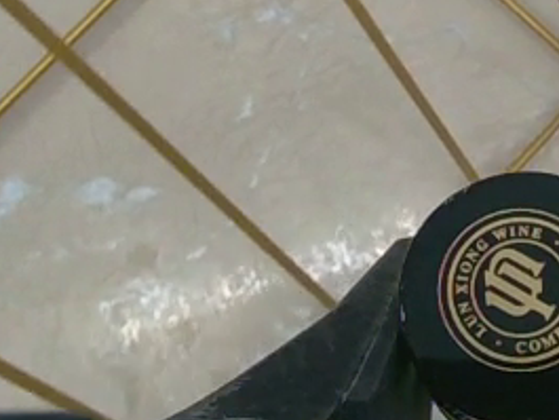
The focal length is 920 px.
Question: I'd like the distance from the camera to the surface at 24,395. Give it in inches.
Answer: About 17.2 inches from the camera.

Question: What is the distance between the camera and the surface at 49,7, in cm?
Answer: Its depth is about 45.3 centimetres.

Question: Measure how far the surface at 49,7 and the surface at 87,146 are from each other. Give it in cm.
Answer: approx 6.6 centimetres

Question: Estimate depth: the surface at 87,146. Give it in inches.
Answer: Roughly 17.6 inches.

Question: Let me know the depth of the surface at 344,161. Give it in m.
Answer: Depth: 0.447 metres.

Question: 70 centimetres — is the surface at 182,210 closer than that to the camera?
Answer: Yep

